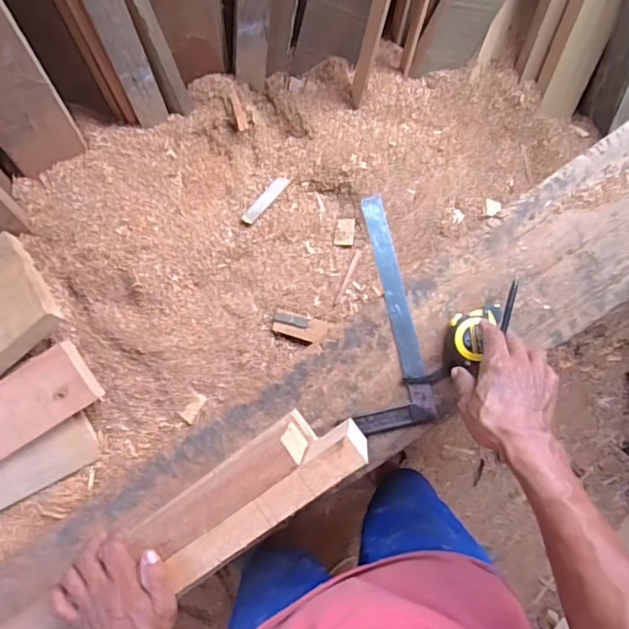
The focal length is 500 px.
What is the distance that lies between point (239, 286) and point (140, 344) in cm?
19.1

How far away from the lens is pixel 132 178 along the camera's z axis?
877 mm

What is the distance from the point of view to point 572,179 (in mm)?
642

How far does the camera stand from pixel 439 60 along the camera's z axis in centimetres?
96.8

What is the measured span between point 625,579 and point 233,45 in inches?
36.01

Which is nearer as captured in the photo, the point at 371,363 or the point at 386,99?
the point at 371,363

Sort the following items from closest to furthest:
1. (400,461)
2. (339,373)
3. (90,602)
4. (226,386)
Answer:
(90,602) < (339,373) < (226,386) < (400,461)

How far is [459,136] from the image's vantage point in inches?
40.60

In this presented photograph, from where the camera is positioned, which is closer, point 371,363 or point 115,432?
point 371,363

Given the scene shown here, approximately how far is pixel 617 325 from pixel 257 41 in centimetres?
99.6

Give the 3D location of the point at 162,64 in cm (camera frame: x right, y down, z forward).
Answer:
(-23.9, -39.3, 79.1)

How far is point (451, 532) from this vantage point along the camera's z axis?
69.3 centimetres

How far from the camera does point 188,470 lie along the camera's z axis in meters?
0.715

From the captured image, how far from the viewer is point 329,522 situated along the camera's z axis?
1272 millimetres

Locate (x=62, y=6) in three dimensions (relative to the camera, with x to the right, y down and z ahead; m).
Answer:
(-0.335, -0.408, 0.669)

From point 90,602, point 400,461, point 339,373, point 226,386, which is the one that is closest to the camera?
point 90,602

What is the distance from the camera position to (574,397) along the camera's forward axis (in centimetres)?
120.8

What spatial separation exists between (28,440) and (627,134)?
3.203 feet

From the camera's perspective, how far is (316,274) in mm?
885

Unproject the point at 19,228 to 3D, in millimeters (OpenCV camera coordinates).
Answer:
(-496, -146, 848)

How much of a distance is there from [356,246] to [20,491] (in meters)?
0.714

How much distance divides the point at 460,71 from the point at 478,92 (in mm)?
59

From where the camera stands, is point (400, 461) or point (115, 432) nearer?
point (115, 432)
